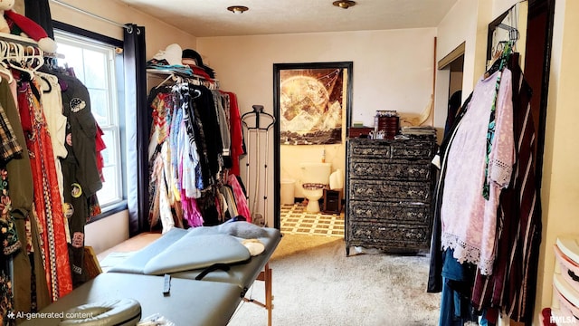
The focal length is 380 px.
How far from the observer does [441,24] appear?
358 centimetres

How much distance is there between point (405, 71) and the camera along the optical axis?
12.9 feet

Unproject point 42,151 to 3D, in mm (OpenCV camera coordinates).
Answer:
(-1080, -50, 1646)

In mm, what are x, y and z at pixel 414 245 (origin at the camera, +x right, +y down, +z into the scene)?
(1208, 798, 3621)

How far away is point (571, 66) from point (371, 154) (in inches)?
86.7

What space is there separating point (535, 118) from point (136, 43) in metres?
2.72

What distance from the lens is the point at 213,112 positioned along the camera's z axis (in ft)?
11.6

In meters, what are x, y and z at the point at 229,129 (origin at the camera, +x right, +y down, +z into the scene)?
(-0.64, -0.35, 3.98)

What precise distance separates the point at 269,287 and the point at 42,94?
5.16 feet

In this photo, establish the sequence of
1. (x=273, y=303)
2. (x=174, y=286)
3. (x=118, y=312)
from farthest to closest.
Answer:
(x=273, y=303), (x=174, y=286), (x=118, y=312)

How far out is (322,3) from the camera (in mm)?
2945

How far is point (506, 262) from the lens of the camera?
1.54 m

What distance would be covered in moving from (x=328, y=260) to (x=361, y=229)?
1.44 ft

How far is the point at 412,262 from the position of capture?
142 inches

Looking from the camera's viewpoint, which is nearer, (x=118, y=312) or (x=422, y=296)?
(x=118, y=312)

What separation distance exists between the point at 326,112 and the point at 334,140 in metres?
0.45

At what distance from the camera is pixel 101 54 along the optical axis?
286cm

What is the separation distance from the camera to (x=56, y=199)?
1702 millimetres

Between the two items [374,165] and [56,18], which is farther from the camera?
[374,165]

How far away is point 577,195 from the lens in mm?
1491

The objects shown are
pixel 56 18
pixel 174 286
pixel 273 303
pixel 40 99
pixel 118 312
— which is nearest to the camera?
pixel 118 312

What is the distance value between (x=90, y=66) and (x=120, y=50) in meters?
0.27

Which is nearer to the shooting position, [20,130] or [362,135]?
[20,130]
